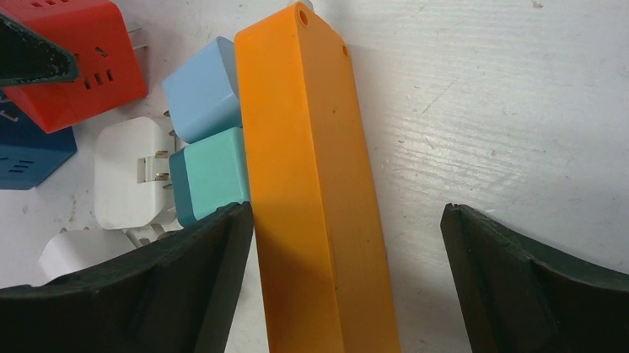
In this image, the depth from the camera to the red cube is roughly 18.7 centimeters.
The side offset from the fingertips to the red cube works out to 14.4 centimeters left.
